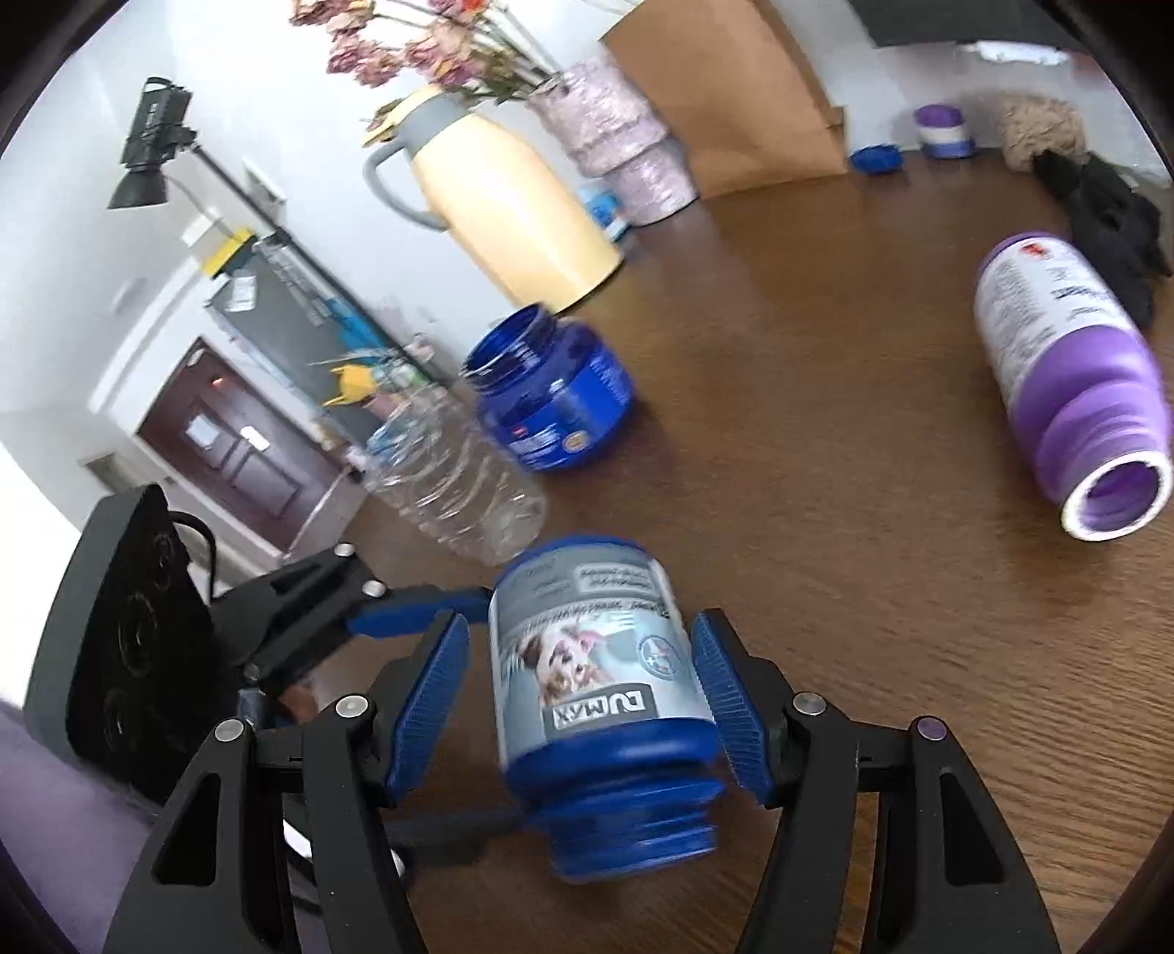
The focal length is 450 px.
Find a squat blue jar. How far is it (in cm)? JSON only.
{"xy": [552, 389], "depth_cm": 22.9}
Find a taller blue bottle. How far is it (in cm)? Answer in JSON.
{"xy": [609, 743], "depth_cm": 8.2}
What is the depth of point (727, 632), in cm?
9.6
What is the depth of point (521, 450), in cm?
24.8
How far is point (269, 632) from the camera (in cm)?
13.9
